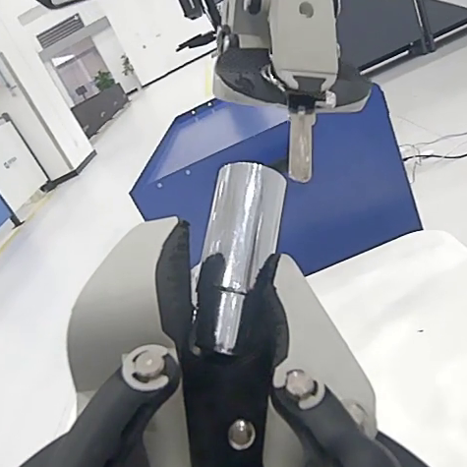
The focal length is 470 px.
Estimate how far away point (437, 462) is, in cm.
38.2
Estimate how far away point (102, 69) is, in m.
7.334
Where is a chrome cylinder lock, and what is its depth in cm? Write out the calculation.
Pixel: (238, 230)
Edges: (203, 249), (264, 262)
Size in the image = √((264 − 203)² + (262 − 249)²) = 62 px
Real size ≈ 1.7 cm
Depth = focal length × real size ÷ size in the image = 470 × 1.7 ÷ 62 = 12.9 cm
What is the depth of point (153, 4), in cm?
690.0
